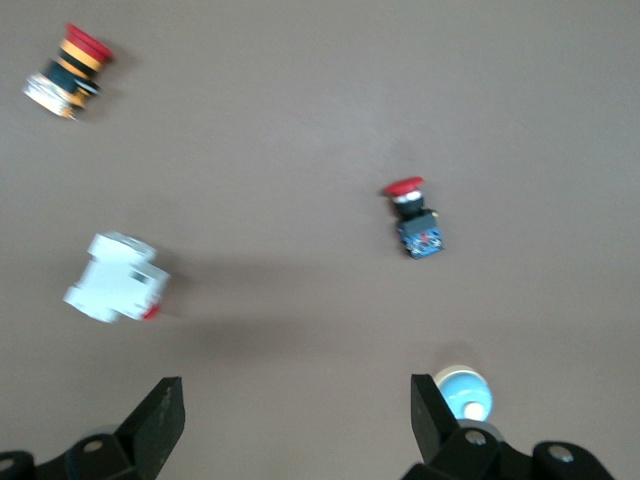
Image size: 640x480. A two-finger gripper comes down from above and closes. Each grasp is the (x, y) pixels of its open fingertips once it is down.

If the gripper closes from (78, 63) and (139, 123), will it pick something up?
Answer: No

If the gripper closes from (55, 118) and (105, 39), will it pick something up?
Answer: Yes

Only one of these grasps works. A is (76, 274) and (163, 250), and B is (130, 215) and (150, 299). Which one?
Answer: A

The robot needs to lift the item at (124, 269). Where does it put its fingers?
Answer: [[85, 271], [165, 303]]

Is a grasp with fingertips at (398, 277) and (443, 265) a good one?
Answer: No

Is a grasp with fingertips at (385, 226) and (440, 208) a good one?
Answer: Yes

